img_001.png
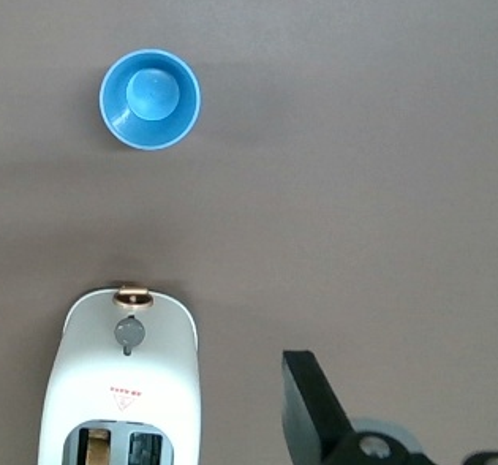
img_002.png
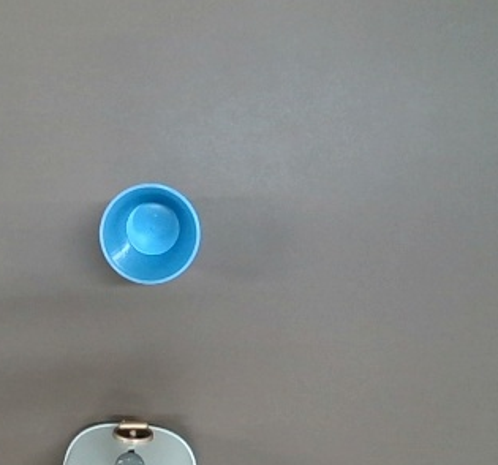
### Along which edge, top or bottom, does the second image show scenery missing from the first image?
Top.

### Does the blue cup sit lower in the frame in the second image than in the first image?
Yes.

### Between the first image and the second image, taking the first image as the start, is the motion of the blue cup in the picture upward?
No.

